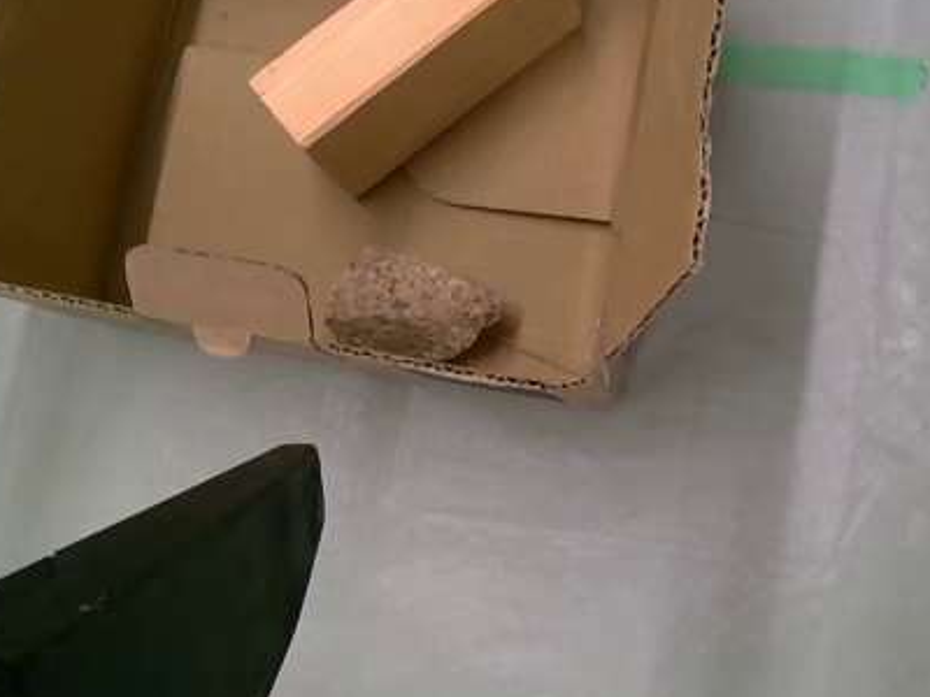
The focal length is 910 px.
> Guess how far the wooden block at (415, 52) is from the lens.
331 millimetres
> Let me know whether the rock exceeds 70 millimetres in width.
No
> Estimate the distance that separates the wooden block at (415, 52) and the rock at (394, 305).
96 millimetres
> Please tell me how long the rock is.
64 millimetres
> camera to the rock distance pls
354 millimetres
